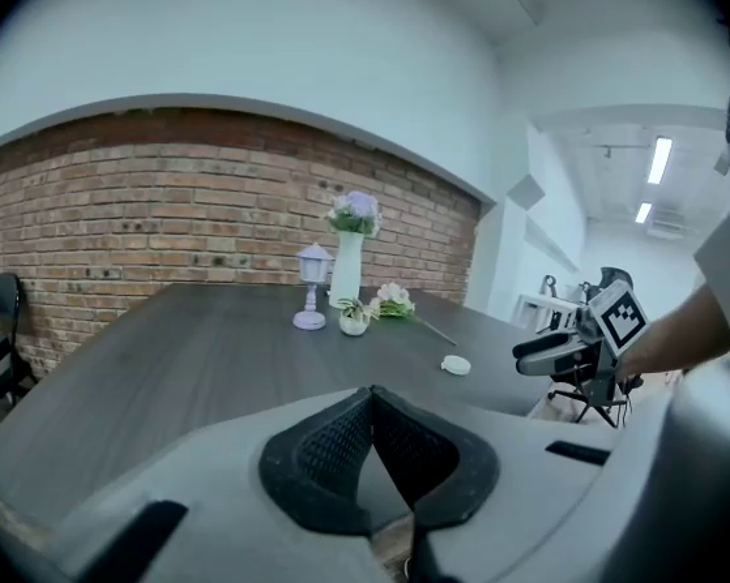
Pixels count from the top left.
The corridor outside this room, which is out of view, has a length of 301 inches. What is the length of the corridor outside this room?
The corridor outside this room is 301 inches long.
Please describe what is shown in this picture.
A gripper faces a table bearing a small lantern, a vase of flowers, a little potted plant, a loose flower stem and a small round object, with a brick wall behind and a second hand-held gripper on the right.
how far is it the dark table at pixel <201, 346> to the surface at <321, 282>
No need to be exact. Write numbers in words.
twenty-seven centimetres
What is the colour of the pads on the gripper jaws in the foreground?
Black.
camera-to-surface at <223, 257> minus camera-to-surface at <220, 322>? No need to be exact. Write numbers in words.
twenty-eight centimetres
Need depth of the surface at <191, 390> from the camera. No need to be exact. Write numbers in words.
nineteen centimetres
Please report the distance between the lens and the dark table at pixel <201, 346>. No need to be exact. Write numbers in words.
twenty-eight centimetres
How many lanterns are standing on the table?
One lantern.
